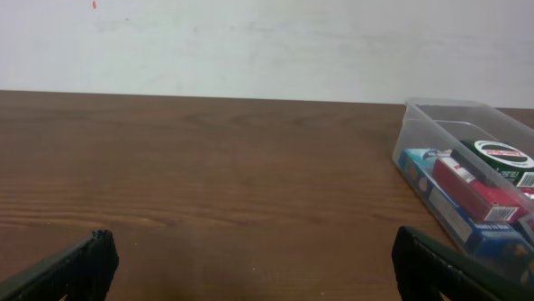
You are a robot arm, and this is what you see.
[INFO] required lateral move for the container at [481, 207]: Right.
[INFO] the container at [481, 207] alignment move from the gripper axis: 9.5 inches right and 4.9 inches down.
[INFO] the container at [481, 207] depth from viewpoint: 11.9 inches.
